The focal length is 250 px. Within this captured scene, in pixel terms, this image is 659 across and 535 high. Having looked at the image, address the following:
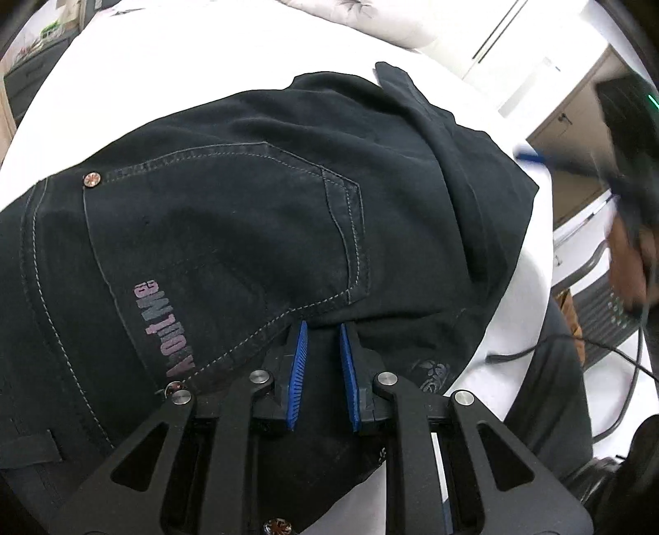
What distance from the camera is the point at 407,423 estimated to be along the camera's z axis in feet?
0.18

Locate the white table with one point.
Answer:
(173,62)

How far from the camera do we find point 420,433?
0.05m

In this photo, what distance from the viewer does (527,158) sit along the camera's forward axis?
146 mm
